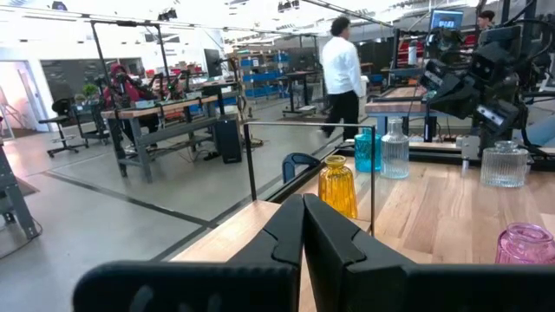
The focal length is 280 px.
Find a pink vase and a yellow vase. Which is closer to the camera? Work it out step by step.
Pink vase: at (525, 242), depth ≈ 26.5 cm
Yellow vase: at (336, 183), depth ≈ 44.4 cm
Compare the depths: 26.5 < 44.4
Closer to the camera: pink vase
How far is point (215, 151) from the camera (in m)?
4.234
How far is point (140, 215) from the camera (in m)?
2.564
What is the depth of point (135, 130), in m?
3.321
